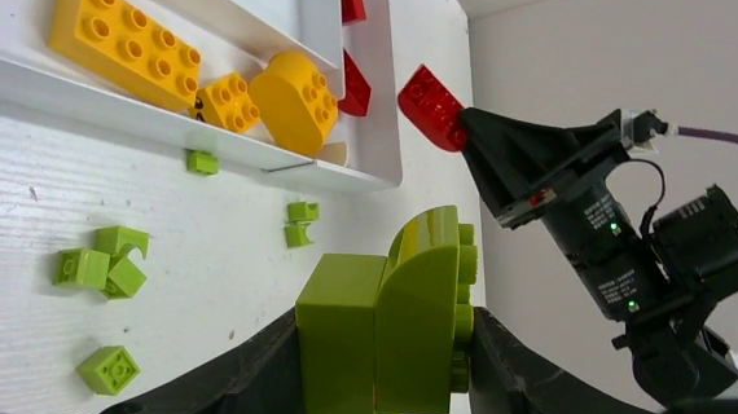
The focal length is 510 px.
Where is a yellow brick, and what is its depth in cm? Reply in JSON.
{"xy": [101, 32], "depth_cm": 22.1}
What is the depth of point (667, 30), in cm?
77.0
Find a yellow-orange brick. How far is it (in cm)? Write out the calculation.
Pixel: (223, 105)
Edge pixels: (211, 84), (233, 131)
Size in pixels = sqrt((233 - 211)^2 + (131 - 84)^2) = 52 px
True size: about 2.7 cm
Depth = focal length * true size / size in pixels = 510 * 2.7 / 52 = 26.5 cm
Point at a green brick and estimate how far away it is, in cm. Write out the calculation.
Pixel: (110, 369)
Edge pixels: (94, 352), (123, 387)
Size in pixels = sqrt((123 - 94)^2 + (387 - 352)^2) = 45 px
True size: about 2.0 cm
Depth = focal length * true size / size in pixels = 510 * 2.0 / 45 = 22.7 cm
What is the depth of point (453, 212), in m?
0.13
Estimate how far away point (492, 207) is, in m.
0.42
